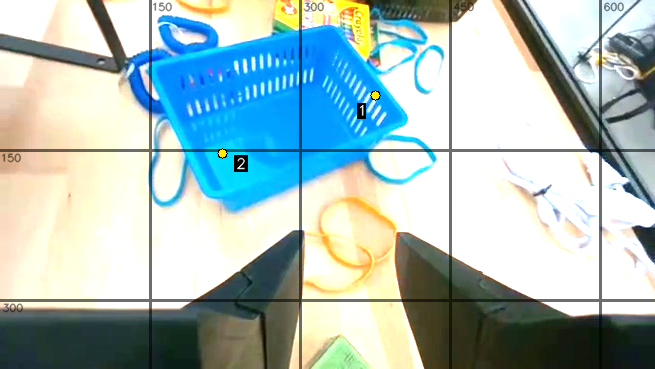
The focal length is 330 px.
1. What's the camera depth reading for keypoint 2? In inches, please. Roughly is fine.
about 10 inches
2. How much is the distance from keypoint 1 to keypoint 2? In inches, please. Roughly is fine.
about 5 inches
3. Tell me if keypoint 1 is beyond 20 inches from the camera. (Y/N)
N
